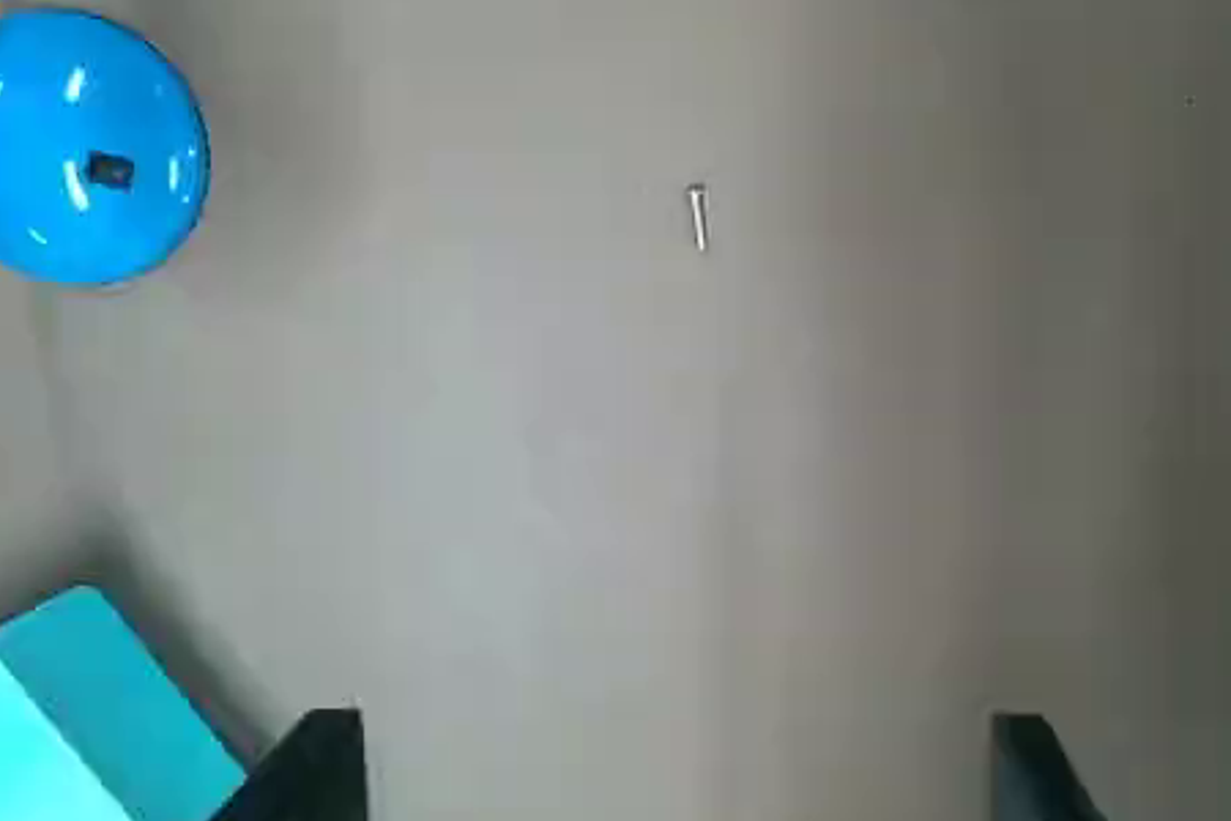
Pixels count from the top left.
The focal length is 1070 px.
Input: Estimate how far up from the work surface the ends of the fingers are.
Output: 44.3 cm.
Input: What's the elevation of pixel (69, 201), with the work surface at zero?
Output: 2.6 cm.
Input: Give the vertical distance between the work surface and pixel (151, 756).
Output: 5.7 cm.
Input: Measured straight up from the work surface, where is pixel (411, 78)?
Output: 0.0 cm.
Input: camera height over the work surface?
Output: 58.6 cm.
